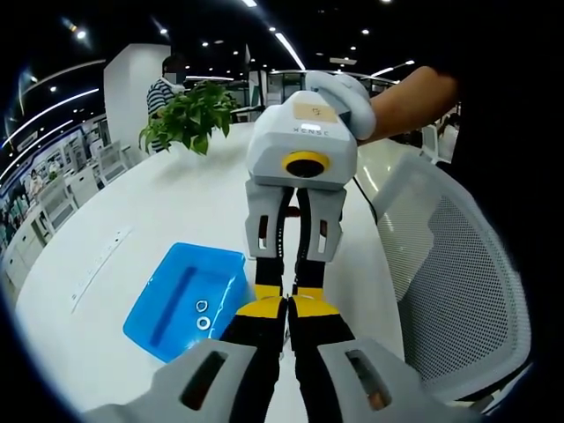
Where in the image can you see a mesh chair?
(459, 264)

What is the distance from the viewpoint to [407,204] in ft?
1.056

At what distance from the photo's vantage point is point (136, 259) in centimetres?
28.0

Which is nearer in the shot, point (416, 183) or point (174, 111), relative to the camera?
point (416, 183)

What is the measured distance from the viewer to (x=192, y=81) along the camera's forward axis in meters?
3.683

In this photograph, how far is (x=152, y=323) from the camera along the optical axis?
172 mm

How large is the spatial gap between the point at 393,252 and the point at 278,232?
262 mm

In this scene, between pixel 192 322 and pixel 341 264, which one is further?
pixel 341 264

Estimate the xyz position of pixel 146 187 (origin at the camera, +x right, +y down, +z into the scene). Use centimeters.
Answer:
(-53.4, -9.9, 56.5)

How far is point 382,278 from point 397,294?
0.144 ft

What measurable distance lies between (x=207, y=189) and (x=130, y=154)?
9.207ft

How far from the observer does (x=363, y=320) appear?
0.199m

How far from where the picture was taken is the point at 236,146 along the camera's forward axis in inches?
35.43

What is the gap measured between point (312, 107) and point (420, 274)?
0.285 meters

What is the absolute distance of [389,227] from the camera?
343 millimetres

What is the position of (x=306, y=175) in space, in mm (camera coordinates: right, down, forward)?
(13, -23, 115)

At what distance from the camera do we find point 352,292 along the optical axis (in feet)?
0.783

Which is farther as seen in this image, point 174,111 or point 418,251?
point 174,111
